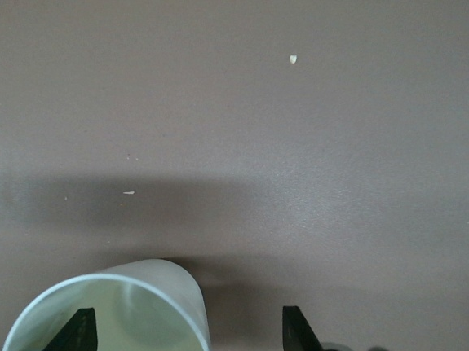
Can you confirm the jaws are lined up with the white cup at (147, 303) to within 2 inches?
Yes.

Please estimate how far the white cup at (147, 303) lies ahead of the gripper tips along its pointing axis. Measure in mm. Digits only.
23

